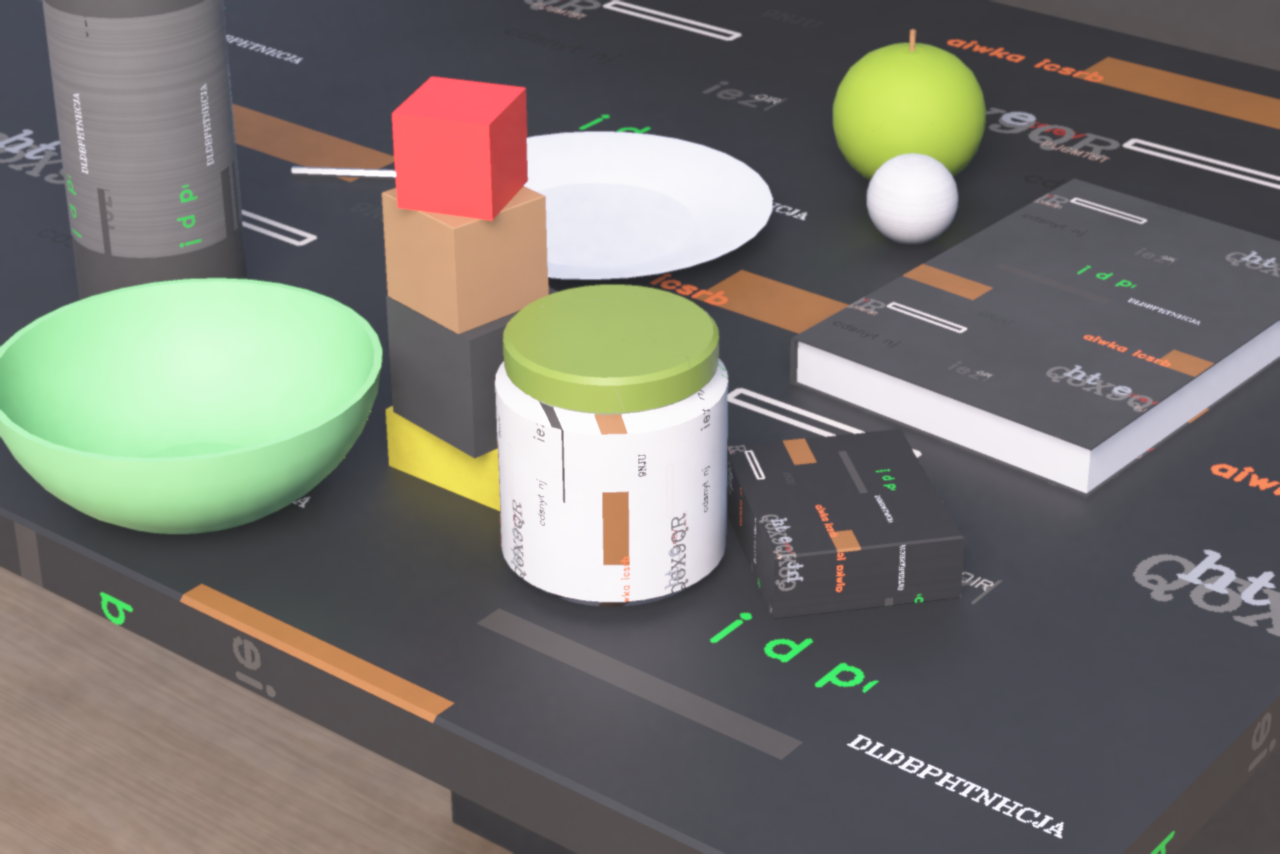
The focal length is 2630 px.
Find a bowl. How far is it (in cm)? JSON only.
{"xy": [188, 400], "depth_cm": 109.1}
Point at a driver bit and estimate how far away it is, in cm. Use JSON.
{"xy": [343, 172], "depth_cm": 132.2}
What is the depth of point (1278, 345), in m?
1.140
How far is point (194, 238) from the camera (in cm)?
115.2
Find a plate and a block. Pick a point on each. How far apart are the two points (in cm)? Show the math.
Plate: pixel (640, 203), depth ≈ 128.3 cm
Block: pixel (460, 148), depth ≈ 97.3 cm
Difference in the image plane ≈ 6.7 cm
Depth difference = 128.3 - 97.3 = 31.0 cm
Straight-line distance = √(difference in the image plane² + depth difference²) = √(6.7² + 31.0²) = 31.7 cm
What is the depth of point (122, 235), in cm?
114.5
